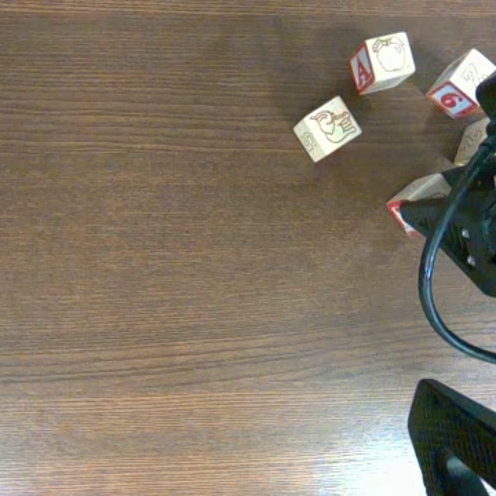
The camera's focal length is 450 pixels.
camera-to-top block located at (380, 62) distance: 31.0 centimeters
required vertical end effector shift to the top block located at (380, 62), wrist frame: up 5.3 centimeters
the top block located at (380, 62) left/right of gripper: right
